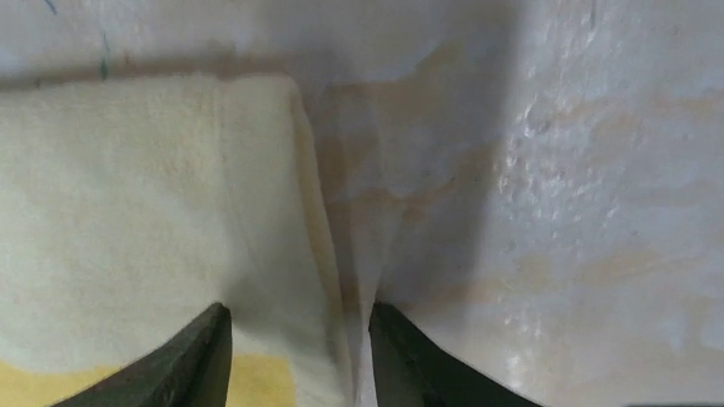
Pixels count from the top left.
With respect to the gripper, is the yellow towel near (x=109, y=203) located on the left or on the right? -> left
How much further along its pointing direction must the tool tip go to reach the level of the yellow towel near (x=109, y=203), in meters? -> 0.016 meters
